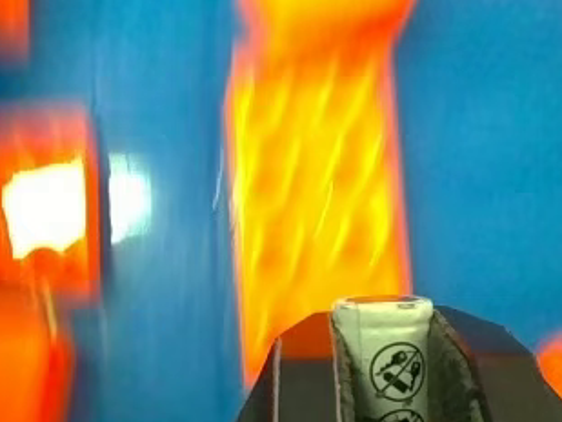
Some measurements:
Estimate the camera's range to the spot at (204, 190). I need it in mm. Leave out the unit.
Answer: 147
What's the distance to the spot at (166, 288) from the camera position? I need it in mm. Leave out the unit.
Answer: 142
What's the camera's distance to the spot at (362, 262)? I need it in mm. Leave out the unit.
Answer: 134
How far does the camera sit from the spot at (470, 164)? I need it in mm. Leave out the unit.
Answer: 149
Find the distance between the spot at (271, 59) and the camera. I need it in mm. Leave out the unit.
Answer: 146
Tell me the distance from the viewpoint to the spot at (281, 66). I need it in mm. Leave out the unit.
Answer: 145
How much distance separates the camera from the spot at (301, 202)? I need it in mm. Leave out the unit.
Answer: 137
